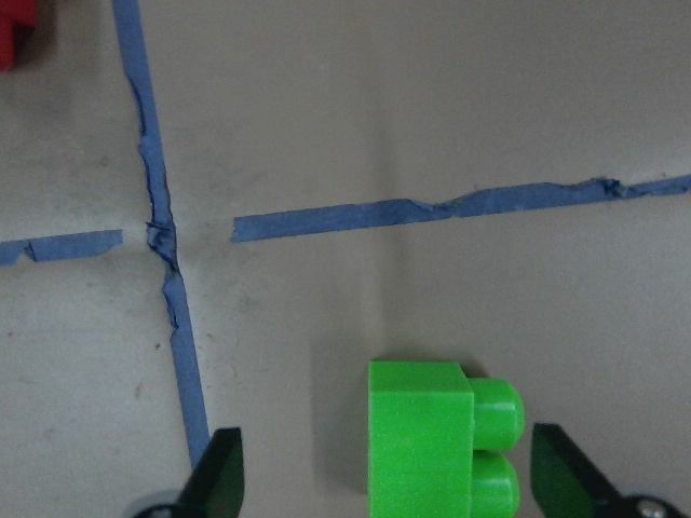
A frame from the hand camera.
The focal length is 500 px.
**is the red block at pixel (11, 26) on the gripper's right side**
No

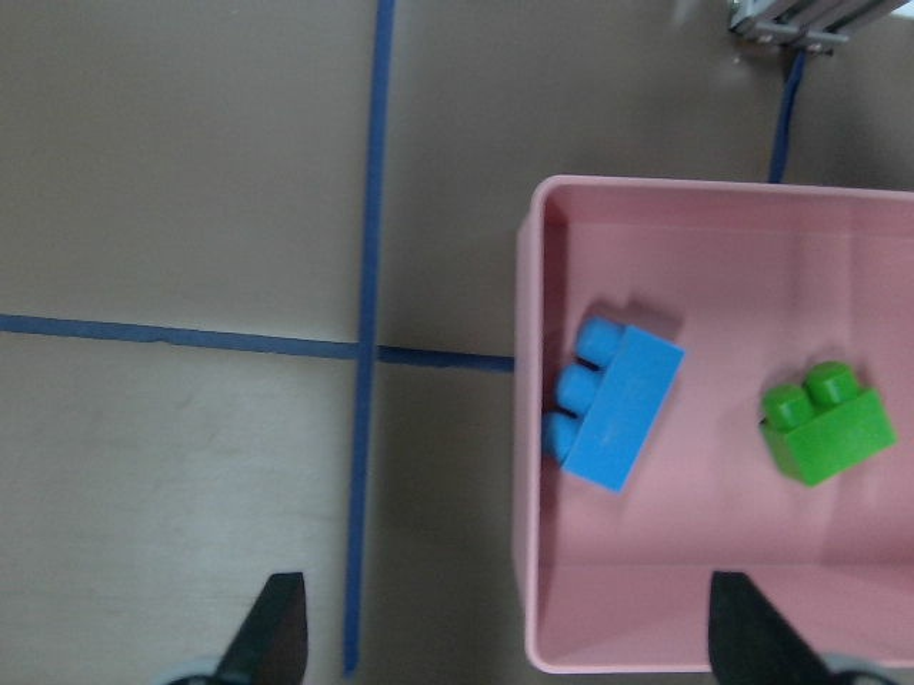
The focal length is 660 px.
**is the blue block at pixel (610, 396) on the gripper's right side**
Yes

